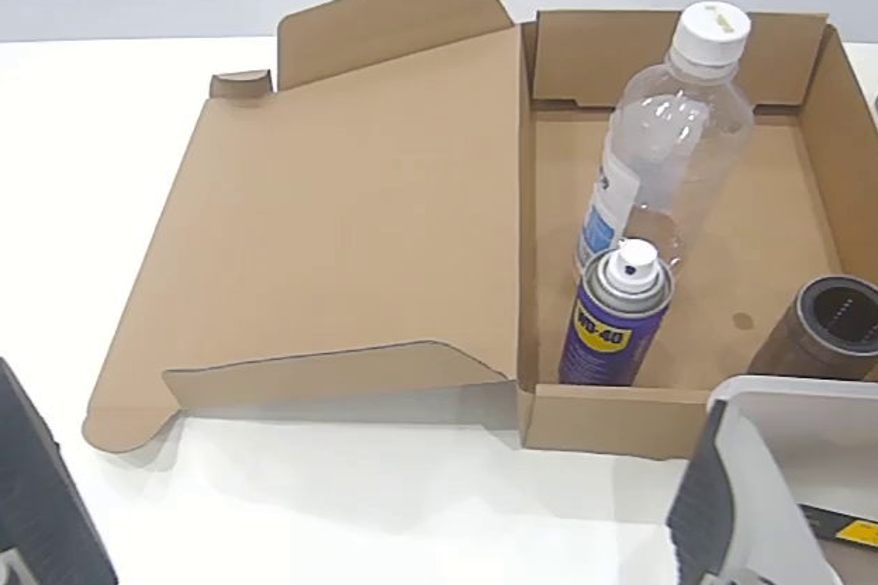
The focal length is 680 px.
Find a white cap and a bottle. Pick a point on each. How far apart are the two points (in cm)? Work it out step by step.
White cap: at (714, 31), depth ≈ 28.1 cm
Bottle: at (683, 120), depth ≈ 31.0 cm
Difference in the image plane ≈ 2.8 cm
Depth difference = 31.0 − 28.1 = 2.9 cm
Straight-line distance = √(difference in the image plane² + depth difference²) = √(2.8² + 2.9²) = 4.0 cm
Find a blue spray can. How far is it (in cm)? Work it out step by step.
Location: (626, 284)
Edge pixels: (575, 304), (658, 326)
Apparent size = √((658 − 575)² + (326 − 304)²) = 86 px
True size ≈ 4.1 cm
Distance from the camera = focal length × true size / apparent size = 680 × 4.1 / 86 = 32.4 cm
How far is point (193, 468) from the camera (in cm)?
40.5
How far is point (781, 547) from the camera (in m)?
0.090
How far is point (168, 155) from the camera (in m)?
0.556
